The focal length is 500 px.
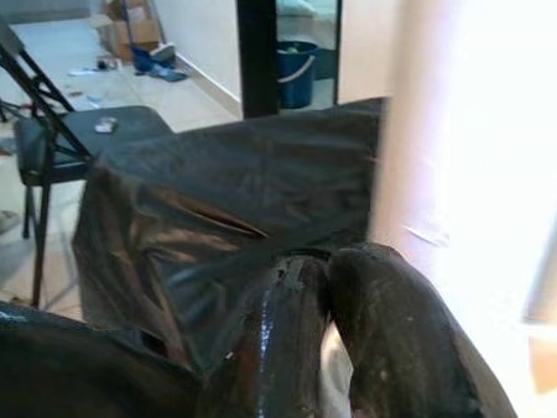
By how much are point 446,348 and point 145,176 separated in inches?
10.79

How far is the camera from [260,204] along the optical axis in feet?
0.954

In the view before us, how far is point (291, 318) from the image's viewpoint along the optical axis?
7.1 centimetres

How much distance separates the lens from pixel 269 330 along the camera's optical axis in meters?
0.068

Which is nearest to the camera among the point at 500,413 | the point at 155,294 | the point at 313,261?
the point at 500,413

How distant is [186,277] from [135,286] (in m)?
0.035

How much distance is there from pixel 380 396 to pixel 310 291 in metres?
0.022

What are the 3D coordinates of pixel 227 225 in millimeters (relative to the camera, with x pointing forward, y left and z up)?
(275, 28, -9)

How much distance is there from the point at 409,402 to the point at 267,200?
237 mm

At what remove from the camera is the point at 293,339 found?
0.220 feet

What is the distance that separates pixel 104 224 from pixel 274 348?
261 mm

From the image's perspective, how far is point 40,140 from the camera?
1.238 m

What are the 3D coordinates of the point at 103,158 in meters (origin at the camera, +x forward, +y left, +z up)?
(0.335, 0.116, 0.033)

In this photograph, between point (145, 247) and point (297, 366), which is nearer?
point (297, 366)

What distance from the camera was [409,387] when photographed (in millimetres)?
60

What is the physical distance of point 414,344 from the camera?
0.063 meters

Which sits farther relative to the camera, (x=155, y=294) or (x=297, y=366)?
(x=155, y=294)

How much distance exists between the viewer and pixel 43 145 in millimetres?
1213

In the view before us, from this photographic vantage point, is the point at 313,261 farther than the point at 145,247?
No

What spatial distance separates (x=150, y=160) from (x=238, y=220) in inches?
3.41

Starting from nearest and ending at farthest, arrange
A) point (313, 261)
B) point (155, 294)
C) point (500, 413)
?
point (500, 413), point (313, 261), point (155, 294)

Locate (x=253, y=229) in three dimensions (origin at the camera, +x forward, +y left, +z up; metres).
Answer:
(0.272, 0.014, -0.011)

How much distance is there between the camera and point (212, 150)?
33.4cm
